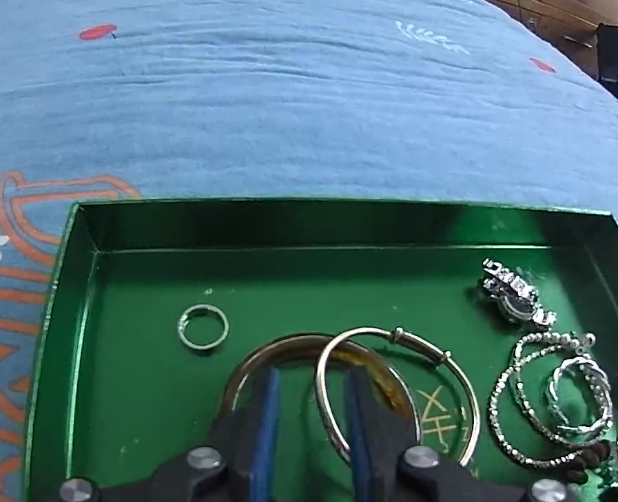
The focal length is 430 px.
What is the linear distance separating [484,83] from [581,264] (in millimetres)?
252

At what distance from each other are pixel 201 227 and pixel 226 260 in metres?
0.020

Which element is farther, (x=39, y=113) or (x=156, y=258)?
(x=39, y=113)

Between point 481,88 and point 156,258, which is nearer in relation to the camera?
point 156,258

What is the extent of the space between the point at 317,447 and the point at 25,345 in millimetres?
133

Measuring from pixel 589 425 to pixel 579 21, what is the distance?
1.771 meters

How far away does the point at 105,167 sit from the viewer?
0.229 m

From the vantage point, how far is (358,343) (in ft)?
0.538

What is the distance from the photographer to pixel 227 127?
10.58 inches

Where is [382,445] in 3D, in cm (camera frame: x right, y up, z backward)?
(1.6, -4.1, -8.2)

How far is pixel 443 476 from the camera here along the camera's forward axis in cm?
6.9

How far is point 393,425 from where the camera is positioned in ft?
0.295

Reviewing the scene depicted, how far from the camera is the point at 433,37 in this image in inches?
18.39

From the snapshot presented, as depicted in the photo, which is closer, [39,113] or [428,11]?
[39,113]

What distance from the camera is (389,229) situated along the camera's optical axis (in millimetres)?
202

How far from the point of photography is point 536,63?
0.496m

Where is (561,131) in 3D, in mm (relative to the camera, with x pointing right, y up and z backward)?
(252, 122, -358)

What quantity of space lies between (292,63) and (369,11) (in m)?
0.230

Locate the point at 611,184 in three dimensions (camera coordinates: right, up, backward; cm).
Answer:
(27.5, 6.3, -31.1)

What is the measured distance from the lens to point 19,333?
0.155 metres

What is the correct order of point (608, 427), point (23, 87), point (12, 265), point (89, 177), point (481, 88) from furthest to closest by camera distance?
point (481, 88) > point (23, 87) > point (89, 177) > point (12, 265) > point (608, 427)

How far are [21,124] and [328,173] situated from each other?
0.230 metres

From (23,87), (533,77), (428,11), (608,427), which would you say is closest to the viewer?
(608,427)
